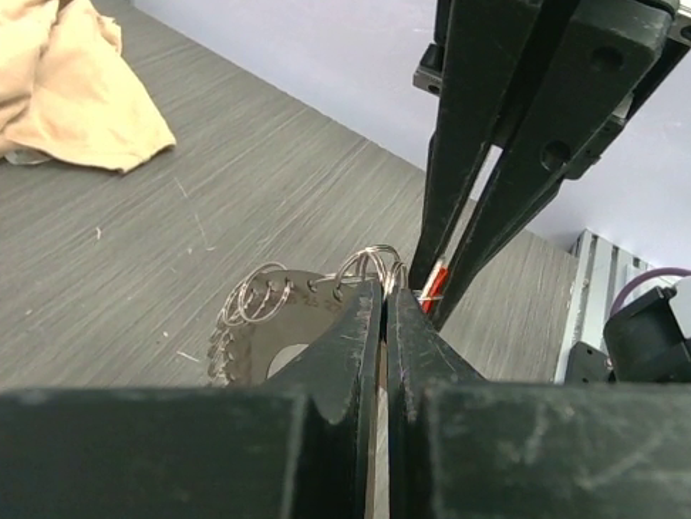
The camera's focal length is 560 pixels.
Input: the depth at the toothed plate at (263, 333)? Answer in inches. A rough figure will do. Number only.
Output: 8
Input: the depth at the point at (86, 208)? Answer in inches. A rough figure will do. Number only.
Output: 19
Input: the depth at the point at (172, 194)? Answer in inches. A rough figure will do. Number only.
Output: 21
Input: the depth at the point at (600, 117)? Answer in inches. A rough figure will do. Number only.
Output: 6
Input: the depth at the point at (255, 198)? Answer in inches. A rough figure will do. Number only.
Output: 22
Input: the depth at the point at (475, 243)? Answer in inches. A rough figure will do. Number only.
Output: 7
